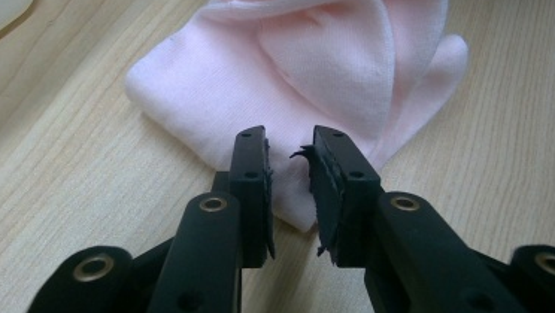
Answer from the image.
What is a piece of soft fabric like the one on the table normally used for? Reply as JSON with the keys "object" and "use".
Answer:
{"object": "cloth", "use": "wiping or drying things"}
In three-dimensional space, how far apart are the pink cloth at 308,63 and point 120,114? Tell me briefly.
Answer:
approx 76 mm
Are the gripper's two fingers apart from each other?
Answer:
Yes, there's a gap between them.
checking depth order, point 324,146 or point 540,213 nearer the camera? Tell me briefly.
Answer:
point 324,146
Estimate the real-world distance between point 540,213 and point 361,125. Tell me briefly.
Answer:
My estimate is 76 mm.
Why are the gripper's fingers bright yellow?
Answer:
They aren't yellow; they're black.
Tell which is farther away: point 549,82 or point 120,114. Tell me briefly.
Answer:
Point 549,82 is further away.
